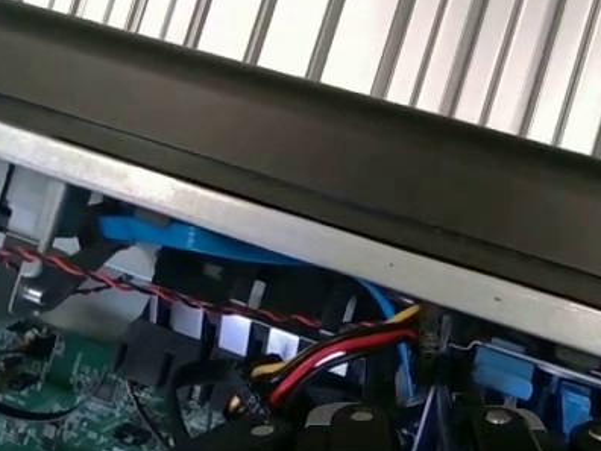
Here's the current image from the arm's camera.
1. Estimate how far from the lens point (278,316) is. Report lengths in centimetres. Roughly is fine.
About 22cm.
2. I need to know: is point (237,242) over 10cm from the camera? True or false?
True.
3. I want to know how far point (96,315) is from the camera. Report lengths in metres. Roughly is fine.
About 0.36m.
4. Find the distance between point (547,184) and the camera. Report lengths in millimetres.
About 144mm.
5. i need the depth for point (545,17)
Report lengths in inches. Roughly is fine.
About 12in.
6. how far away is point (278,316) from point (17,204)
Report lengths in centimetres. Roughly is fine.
About 13cm.
